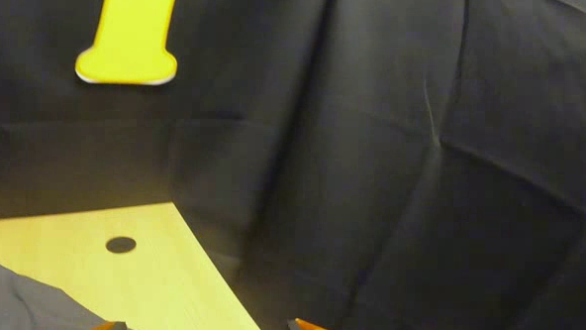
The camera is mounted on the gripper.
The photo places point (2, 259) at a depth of 30.7 cm.
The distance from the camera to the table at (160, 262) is 42.0 cm.
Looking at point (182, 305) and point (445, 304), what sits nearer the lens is point (182, 305).
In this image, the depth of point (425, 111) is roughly 48.8 cm.
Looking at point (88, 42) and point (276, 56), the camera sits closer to point (88, 42).
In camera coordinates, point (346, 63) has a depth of 55.2 cm.
